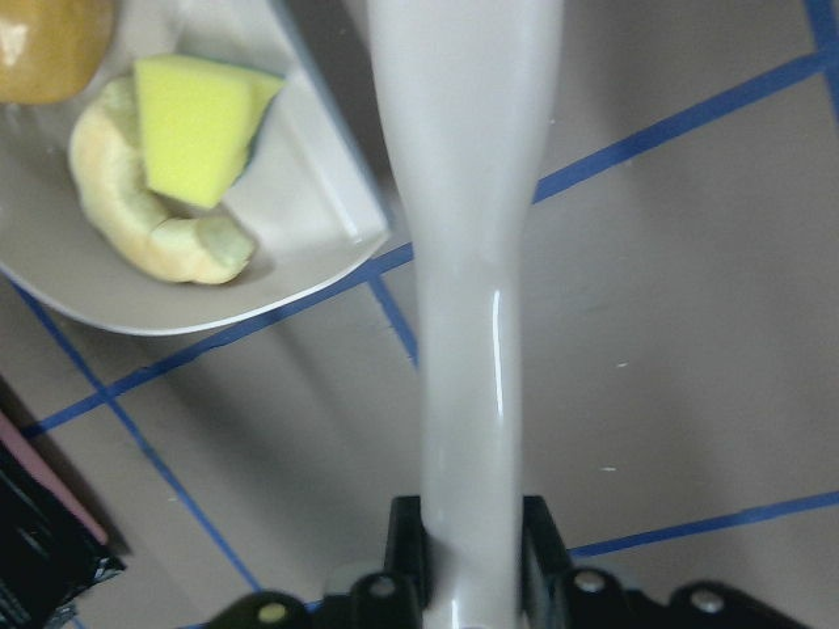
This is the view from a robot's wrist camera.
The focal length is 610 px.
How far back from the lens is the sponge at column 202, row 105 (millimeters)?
Somewhere near 279 millimeters.
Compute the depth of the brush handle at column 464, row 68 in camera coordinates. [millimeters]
Looks like 120 millimeters.
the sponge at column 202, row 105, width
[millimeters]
Roughly 54 millimeters.
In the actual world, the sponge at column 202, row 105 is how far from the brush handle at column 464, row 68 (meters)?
Estimated: 0.199 meters.
